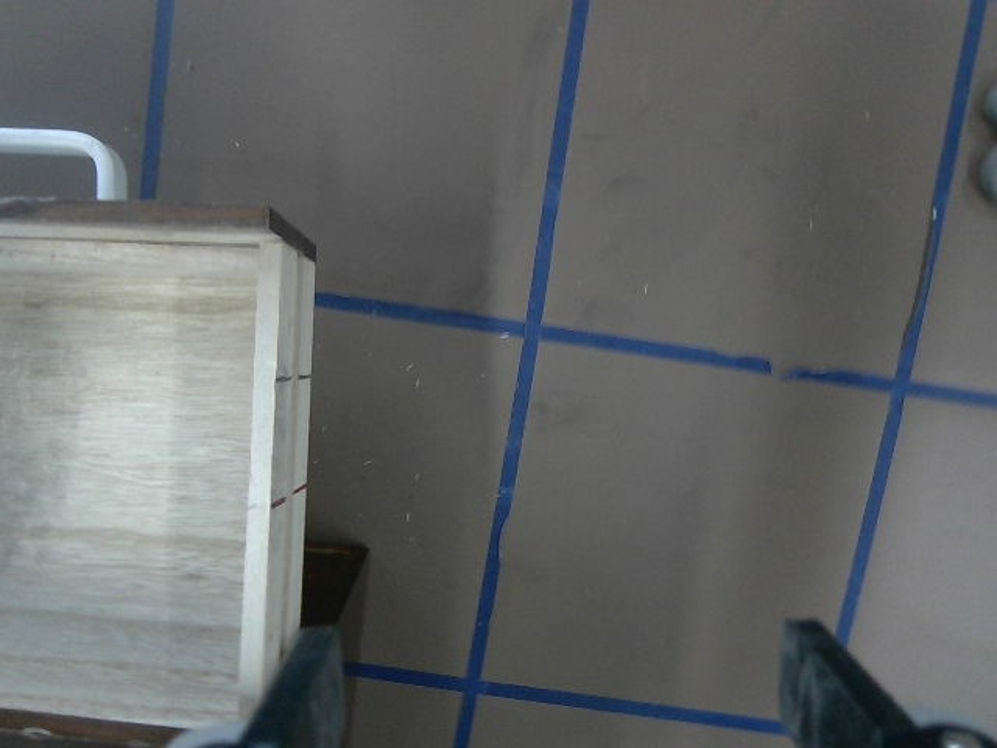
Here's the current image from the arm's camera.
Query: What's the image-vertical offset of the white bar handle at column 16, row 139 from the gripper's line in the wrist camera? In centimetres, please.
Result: up 14.2 centimeters
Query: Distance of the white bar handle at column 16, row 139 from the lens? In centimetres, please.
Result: 30.4 centimeters
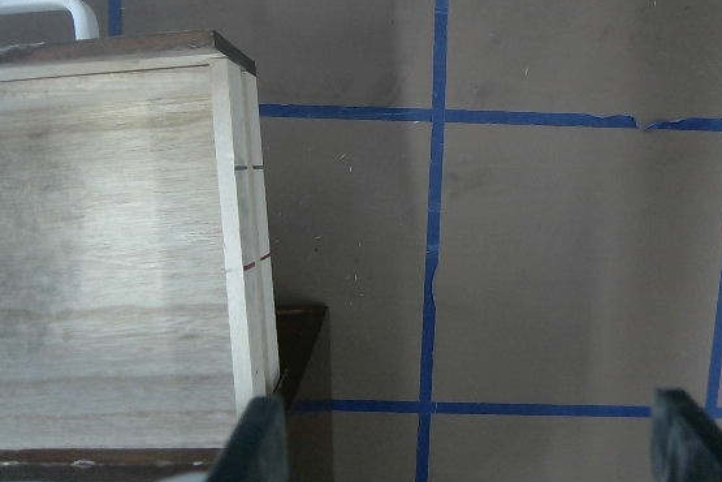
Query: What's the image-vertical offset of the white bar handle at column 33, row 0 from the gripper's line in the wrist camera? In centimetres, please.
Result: up 13.9 centimeters
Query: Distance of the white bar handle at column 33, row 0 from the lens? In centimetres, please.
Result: 32.0 centimeters
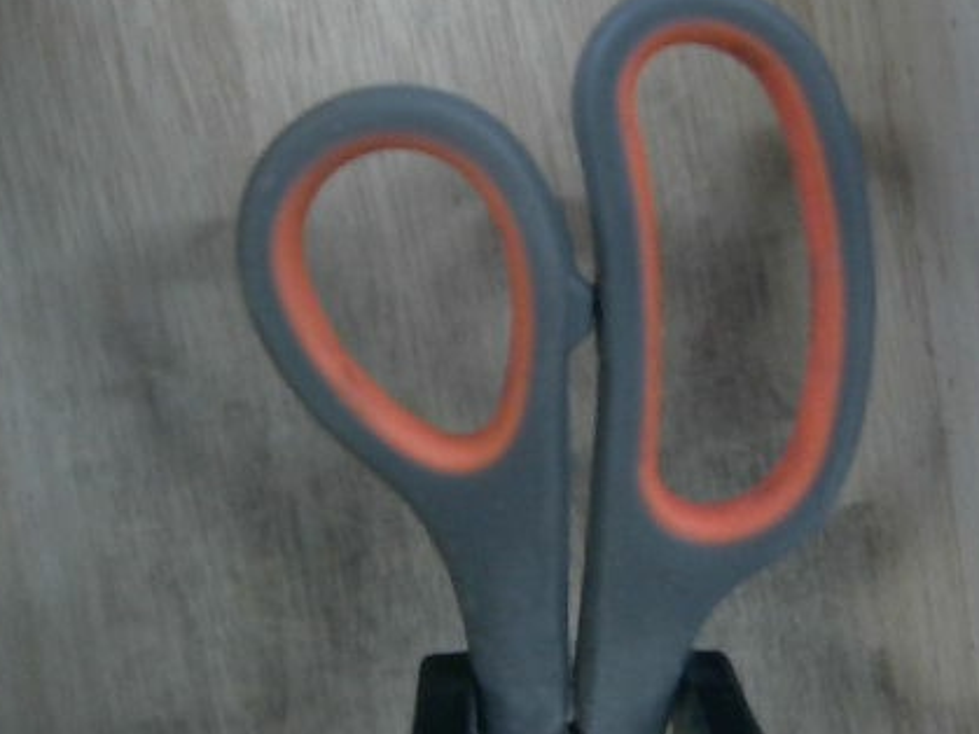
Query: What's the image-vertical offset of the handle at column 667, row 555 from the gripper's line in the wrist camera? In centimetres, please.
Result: up 3.1 centimeters
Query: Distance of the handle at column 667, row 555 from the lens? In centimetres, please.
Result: 13.9 centimeters
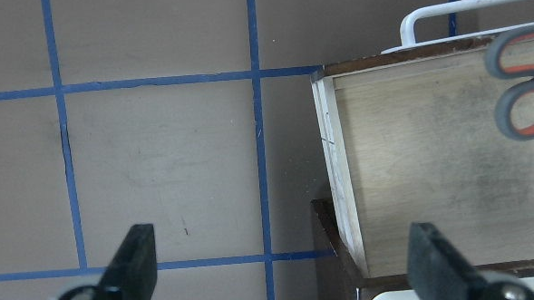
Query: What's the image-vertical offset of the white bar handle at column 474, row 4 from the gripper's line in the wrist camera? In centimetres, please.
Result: up 9.8 centimeters
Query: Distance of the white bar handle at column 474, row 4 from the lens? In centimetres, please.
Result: 36.7 centimeters
